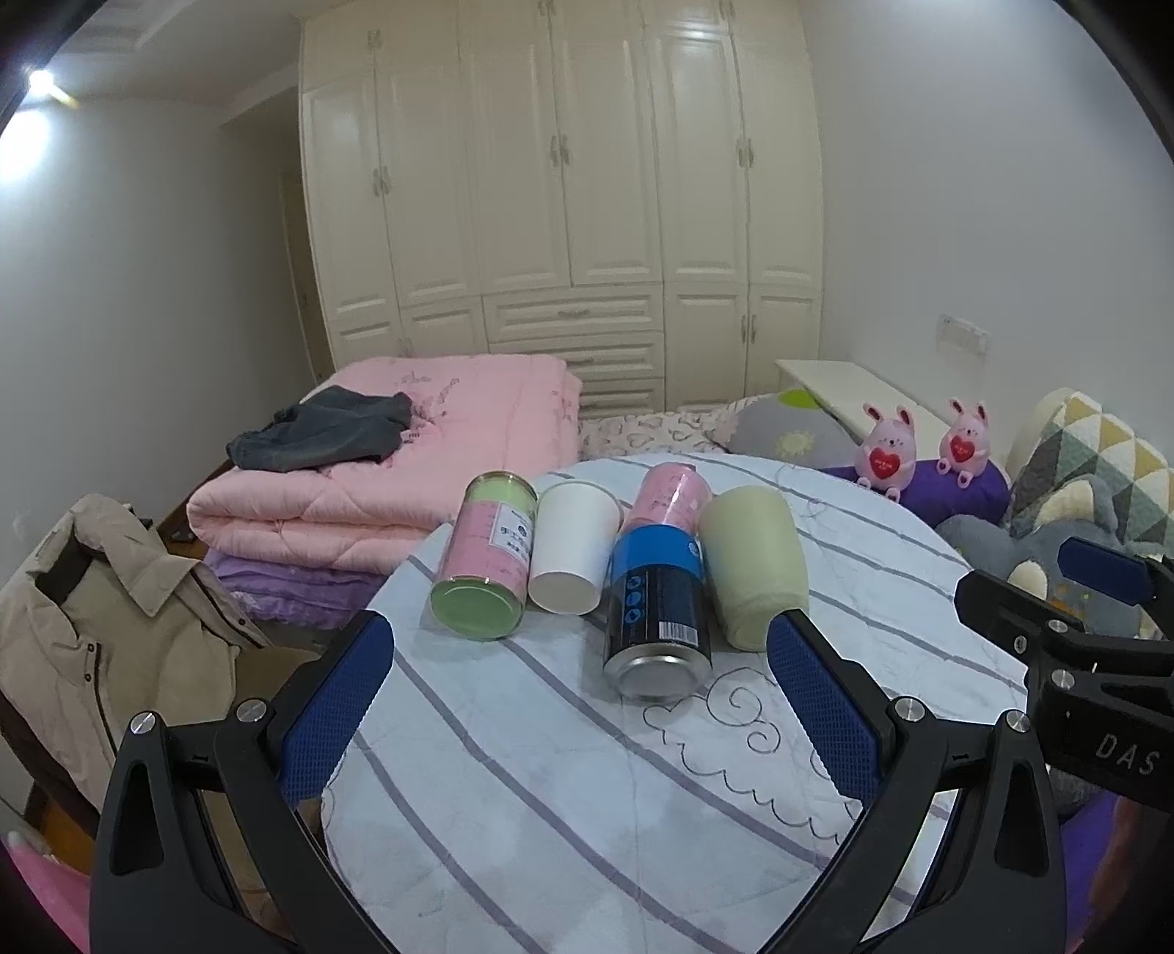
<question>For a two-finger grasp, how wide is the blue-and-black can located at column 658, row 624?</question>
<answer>6.0 cm</answer>
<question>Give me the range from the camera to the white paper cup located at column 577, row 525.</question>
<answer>33.6 cm</answer>
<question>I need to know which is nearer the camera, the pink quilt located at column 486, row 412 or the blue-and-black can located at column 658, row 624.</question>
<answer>the blue-and-black can</answer>
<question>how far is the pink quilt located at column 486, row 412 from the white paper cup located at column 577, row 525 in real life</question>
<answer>85.1 cm</answer>
